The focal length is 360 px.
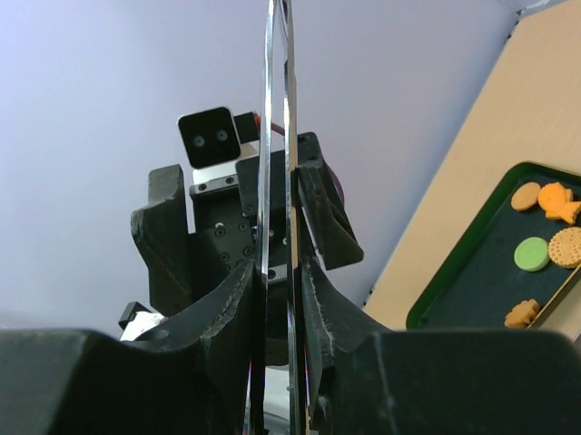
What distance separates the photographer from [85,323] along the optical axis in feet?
2.295

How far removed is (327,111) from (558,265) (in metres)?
0.468

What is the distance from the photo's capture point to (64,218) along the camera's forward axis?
0.648m

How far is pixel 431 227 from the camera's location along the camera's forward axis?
65.7cm

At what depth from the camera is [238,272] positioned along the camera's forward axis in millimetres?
124

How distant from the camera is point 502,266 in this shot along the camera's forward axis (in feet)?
1.588

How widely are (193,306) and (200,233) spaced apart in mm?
136

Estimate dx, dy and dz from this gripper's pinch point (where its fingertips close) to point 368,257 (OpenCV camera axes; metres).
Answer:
(0.173, 0.065, 0.650)

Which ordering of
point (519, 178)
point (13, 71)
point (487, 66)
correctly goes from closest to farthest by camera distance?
1. point (519, 178)
2. point (13, 71)
3. point (487, 66)

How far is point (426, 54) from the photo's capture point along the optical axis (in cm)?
70.8

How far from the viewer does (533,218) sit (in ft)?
1.545

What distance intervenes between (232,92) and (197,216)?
46.2cm

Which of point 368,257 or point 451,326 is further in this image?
point 368,257

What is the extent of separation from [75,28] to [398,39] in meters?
0.577

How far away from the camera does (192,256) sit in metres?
0.216

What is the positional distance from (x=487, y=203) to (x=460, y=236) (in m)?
0.071

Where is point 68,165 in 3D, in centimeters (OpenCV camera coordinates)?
(-39.7, -9.7, 63.0)

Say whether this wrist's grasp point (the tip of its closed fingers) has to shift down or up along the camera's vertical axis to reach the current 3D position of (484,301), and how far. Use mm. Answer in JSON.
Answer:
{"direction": "down", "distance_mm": 92}

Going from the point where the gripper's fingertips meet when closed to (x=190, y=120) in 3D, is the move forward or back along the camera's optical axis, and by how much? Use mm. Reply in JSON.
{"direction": "forward", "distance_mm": 113}

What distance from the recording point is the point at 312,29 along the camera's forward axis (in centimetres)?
66.7

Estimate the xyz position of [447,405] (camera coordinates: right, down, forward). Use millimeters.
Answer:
(13, 16, 30)

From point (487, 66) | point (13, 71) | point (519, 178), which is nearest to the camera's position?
point (519, 178)

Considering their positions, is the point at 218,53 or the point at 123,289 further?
the point at 123,289

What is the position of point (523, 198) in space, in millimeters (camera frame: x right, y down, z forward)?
(315, -29, 485)

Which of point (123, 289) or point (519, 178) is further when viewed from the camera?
point (123, 289)

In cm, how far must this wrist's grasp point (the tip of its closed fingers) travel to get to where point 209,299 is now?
5.4

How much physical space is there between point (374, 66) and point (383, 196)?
26.3cm
